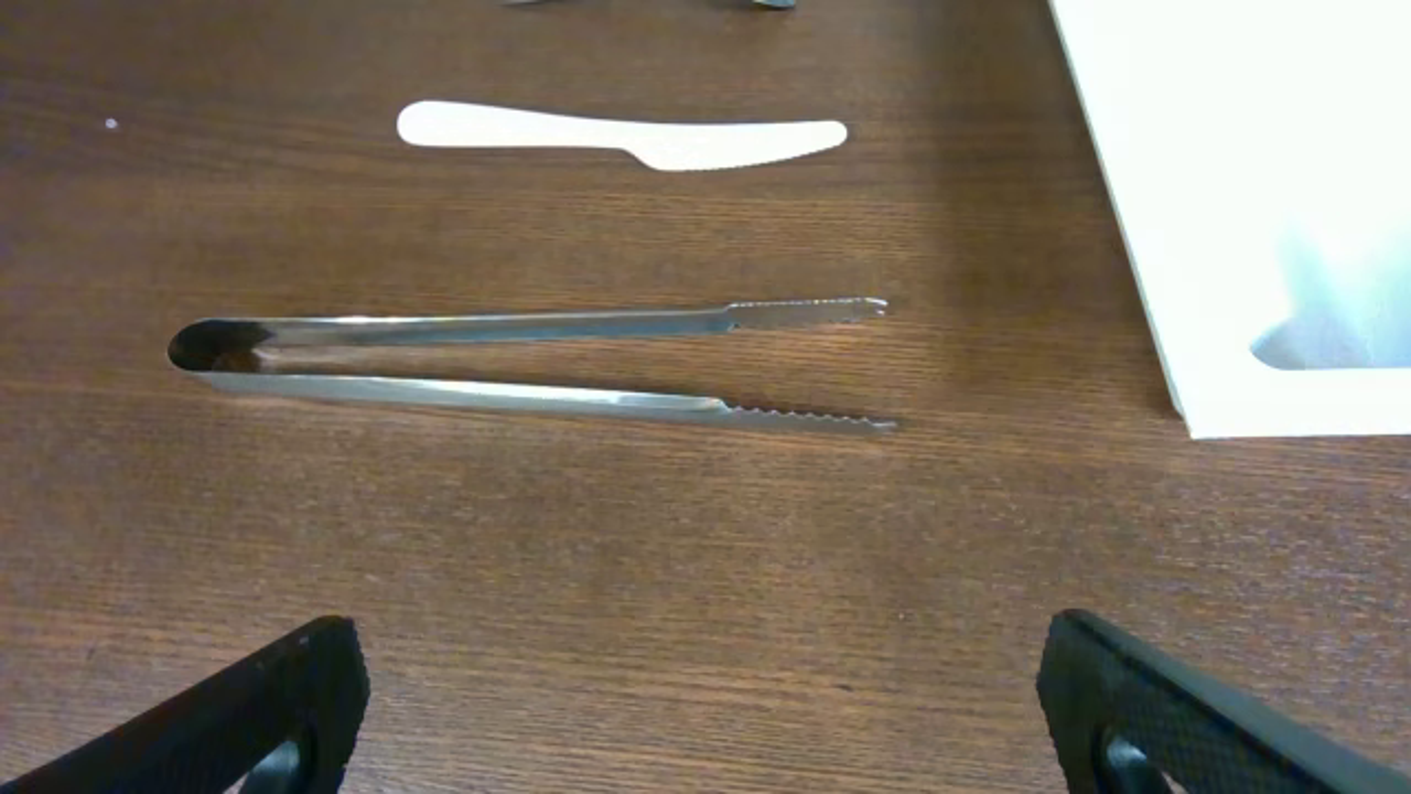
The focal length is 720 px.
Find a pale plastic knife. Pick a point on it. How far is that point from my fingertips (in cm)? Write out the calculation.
Where the fingertips would meet: pixel (701, 652), depth ~ 9.5 cm
Pale plastic knife: pixel (673, 146), depth ~ 26.7 cm
Ahead = object depth - fingertip depth = 26.7 - 9.5 = 17.2 cm
Right of the fingertips ~ -1.2 cm
Down from the fingertips ~ -12.8 cm
Total distance = sqrt(ahead**2 + right**2 + down**2) = sqrt(17.2**2 + (-1.2)**2 + (-12.8)**2) = 21.5 cm
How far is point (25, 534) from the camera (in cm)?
22.2
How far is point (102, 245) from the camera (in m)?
0.276
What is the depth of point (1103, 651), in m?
0.082
